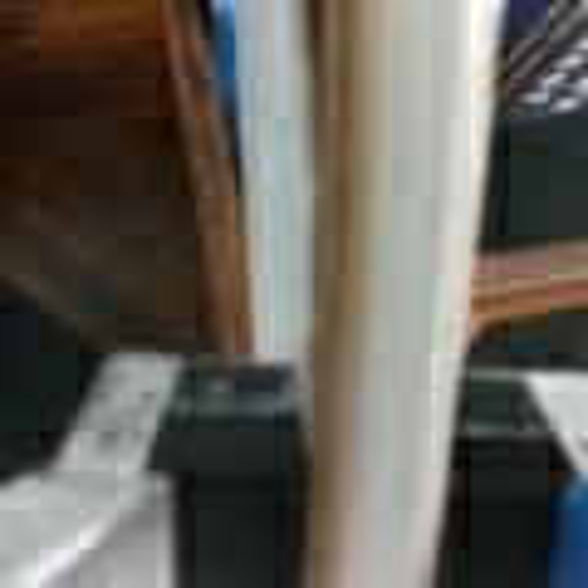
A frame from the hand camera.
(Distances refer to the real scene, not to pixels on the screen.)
The direct distance between the spot at (56, 242) and the spot at (159, 100) works out to 8.6 centimetres.
The depth of the spot at (36, 365) is 36.3 centimetres.
The spot at (75, 41) and the spot at (17, 296) are 12.5 centimetres apart.
When the spot at (75, 41) and the spot at (46, 414) are compared by camera distance, the farther is the spot at (46, 414).
